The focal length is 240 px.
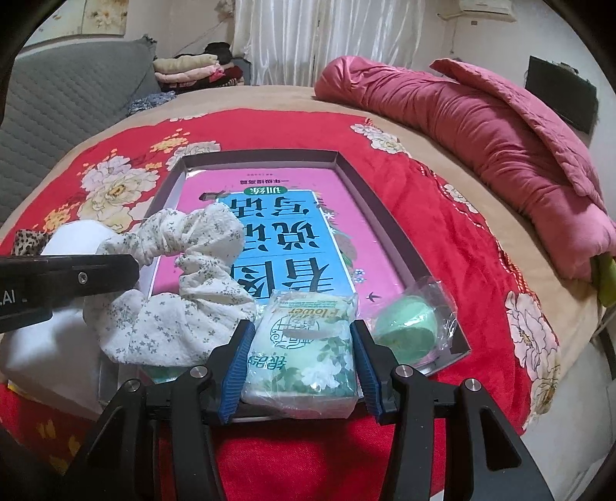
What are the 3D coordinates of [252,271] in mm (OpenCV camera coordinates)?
(-41, 6, 185)

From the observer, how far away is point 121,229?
20.7 centimetres

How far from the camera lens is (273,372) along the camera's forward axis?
0.307 feet

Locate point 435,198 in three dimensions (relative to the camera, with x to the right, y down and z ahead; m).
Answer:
(0.192, -0.095, 0.299)

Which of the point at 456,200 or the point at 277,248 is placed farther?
the point at 456,200

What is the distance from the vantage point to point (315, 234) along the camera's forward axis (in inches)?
8.76

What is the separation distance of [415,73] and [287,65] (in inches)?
78.31

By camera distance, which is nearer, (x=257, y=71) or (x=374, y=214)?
(x=374, y=214)

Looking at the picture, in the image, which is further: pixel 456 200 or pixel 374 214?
pixel 456 200

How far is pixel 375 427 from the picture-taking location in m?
0.109

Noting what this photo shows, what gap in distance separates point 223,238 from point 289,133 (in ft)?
1.367

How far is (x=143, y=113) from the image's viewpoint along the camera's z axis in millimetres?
798

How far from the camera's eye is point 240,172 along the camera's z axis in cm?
29.3

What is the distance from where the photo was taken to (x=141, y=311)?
9.6 centimetres

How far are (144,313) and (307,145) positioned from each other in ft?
1.350

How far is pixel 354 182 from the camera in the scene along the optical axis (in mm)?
276

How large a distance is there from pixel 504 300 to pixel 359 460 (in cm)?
21.0
